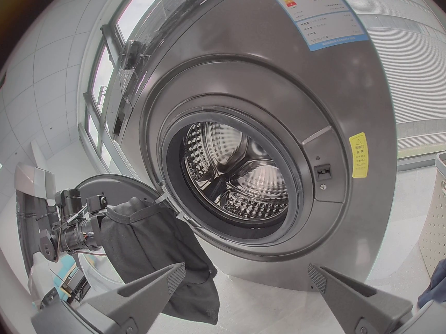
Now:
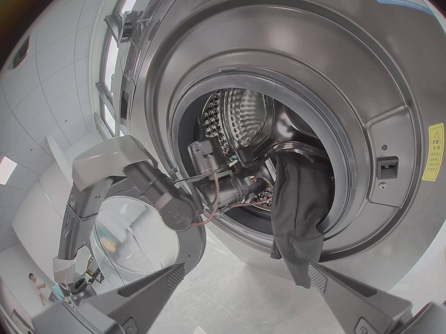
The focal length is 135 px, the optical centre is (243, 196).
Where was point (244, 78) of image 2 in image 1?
[219, 115]
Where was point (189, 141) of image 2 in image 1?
[176, 158]
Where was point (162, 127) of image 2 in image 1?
[152, 146]
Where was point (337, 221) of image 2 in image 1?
[294, 220]
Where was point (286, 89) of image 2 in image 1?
[246, 124]
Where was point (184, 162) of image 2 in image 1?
[170, 176]
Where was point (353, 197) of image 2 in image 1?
[302, 198]
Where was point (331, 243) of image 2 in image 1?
[296, 241]
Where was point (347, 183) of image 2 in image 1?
[296, 187]
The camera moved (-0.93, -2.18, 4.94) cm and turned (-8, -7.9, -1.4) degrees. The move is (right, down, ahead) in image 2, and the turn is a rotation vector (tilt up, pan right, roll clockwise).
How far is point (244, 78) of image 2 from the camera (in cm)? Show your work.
Same point in image 1: (219, 115)
Lens distortion: too large to triangulate
Depth: about 9.9 cm
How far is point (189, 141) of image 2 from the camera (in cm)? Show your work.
Same point in image 1: (176, 158)
Lens distortion: too large to triangulate
Depth: about 25.3 cm
